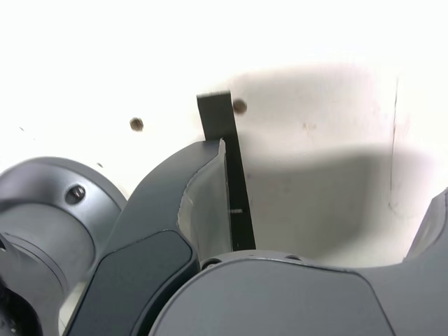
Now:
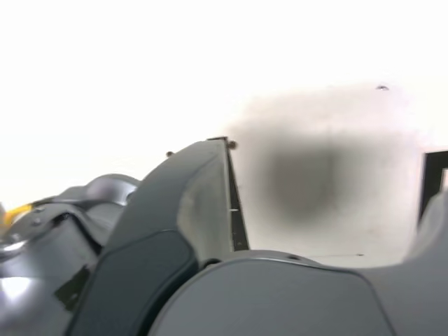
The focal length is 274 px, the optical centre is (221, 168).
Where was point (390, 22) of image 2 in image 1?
out of view
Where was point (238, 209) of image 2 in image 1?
[242, 209]
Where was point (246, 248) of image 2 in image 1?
hidden
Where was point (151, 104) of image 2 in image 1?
[101, 33]
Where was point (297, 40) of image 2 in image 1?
out of view
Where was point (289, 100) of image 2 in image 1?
[340, 24]
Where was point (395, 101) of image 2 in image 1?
out of view
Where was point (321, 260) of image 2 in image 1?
hidden
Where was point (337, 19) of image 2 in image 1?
out of view
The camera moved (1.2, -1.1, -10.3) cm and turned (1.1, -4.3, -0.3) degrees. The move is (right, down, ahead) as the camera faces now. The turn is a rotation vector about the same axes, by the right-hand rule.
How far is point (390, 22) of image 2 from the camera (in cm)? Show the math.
Match in image 1: out of view, so can't triangulate
Estimated depth ≈ 20.3 cm
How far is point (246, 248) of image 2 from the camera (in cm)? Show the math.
Match in image 1: hidden, so can't triangulate
Estimated depth ≈ 31.0 cm
